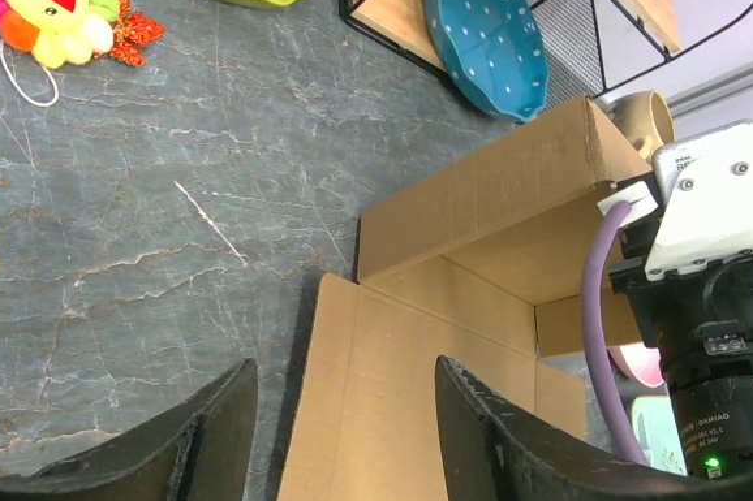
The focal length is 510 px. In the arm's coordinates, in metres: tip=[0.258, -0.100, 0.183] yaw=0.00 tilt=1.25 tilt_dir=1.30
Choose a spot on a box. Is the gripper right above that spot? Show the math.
Box: at (513, 208)
Going straight down, the gripper lands at: (148, 408)
Offset right in the image ≈ 0.143 m
Offset up in the image ≈ 0.108 m
Image right, in the arm's axes = (cos(yaw), sin(yaw)) = (cos(0.00), sin(0.00)) = (1.000, 0.000)
Image up, in the arm's axes = (-sin(yaw), cos(yaw)) = (0.000, 1.000)
Move = offset right × image right + offset up × image up = 0.143 × (1.000, 0.000) + 0.108 × (0.000, 1.000) = (0.143, 0.108) m
Target = tip + move = (0.258, -0.100) + (0.143, 0.108) = (0.401, 0.008) m
Distance to move = √(0.143² + 0.108²) = 0.179 m
Lined up (within 0.02 m)? 0.179 ≥ 0.02, so no
